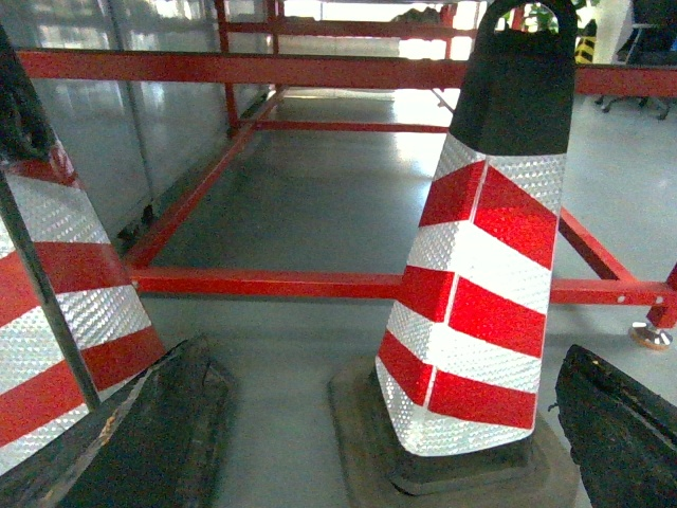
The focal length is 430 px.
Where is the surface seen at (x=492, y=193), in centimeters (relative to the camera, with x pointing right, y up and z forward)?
(15.0, 7.4, 44.5)

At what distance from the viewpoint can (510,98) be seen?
0.41m

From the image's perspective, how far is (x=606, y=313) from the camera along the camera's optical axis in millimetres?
1033

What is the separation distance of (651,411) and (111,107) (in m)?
1.22

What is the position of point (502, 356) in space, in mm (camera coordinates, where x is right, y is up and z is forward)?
(196, -117, 541)

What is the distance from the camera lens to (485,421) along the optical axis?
1.902 feet

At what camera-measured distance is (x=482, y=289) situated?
0.49 metres

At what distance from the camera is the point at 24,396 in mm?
455

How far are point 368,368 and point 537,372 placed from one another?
0.33 m

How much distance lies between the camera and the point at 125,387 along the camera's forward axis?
3.11 inches

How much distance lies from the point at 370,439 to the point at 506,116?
0.52 meters

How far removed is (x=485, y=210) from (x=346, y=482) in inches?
17.76

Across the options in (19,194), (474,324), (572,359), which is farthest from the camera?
(474,324)

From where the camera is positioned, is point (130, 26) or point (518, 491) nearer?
point (518, 491)

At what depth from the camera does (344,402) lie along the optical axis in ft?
2.47

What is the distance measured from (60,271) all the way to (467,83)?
0.48 meters

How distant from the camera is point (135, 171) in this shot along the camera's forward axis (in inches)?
46.14

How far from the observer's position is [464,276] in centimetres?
48.2

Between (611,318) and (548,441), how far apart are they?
47.7 cm

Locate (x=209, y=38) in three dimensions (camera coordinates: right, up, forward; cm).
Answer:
(-57.0, 93.2, 175.9)

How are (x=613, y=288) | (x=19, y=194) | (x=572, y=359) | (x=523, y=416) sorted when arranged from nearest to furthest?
(x=572, y=359)
(x=19, y=194)
(x=523, y=416)
(x=613, y=288)

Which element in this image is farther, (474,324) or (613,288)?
(613,288)

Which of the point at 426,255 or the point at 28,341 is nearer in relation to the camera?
the point at 28,341
